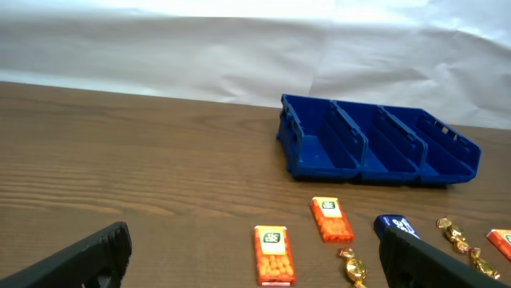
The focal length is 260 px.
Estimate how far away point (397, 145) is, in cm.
44.2
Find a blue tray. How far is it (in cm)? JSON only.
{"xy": [350, 141], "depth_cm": 40.5}
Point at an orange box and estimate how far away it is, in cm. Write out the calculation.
Location: (274, 257)
Edge pixels: (256, 257), (290, 254)
Size in the image = √((290 − 256)² + (257 − 254)²) = 34 px
True size ≈ 3.7 cm
Depth = focal length × true size / size in the image = 260 × 3.7 / 34 = 28.3 cm
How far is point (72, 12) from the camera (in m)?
0.50
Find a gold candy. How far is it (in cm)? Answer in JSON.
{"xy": [355, 267], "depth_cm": 27.4}
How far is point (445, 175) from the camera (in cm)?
40.6
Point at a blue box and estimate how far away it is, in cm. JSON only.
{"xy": [387, 220], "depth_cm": 32.5}
